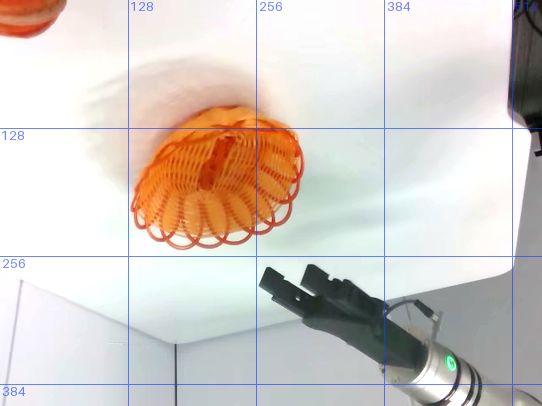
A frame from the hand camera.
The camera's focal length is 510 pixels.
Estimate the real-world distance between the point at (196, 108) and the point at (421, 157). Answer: 22.6cm
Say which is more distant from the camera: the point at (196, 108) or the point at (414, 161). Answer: The point at (414, 161)
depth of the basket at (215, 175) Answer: 44.7cm
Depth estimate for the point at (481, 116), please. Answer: 44.5cm
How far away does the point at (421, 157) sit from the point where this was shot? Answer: 49.1cm
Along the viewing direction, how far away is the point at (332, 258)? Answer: 67.9cm
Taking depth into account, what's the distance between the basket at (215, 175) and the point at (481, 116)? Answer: 23.5cm
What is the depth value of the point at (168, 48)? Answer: 34.1cm
